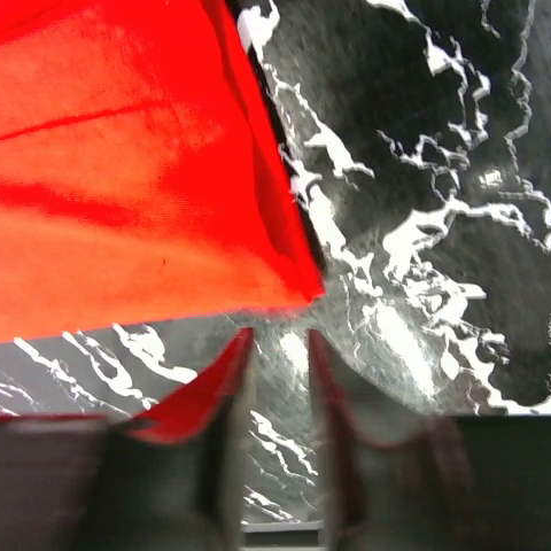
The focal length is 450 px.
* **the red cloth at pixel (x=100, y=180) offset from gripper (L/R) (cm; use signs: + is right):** -6.1
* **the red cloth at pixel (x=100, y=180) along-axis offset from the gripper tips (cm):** 4.4
